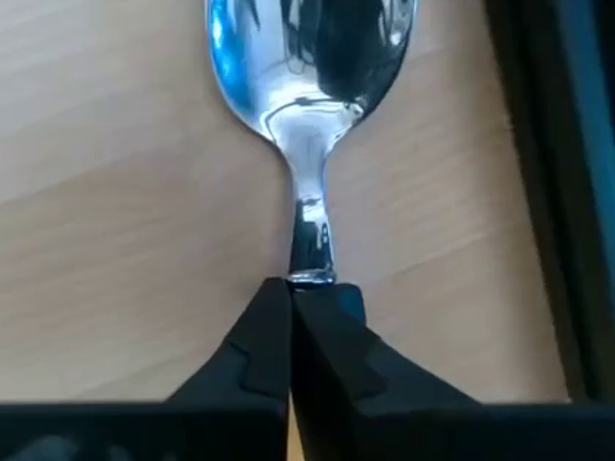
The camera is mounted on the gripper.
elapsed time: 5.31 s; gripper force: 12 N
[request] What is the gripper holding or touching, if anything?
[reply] The spoon's dark handle
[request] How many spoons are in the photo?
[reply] There is one spoon.
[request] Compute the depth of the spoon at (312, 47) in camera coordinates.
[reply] About 106 mm.
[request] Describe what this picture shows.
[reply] A shiny metal spoon with a dark handle lies over a light wood-grain surface, with black gripper fingers at the bottom and a dark-edged object on the right.
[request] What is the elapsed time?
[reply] 5.31 s
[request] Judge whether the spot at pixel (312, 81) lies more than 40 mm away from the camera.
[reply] yep
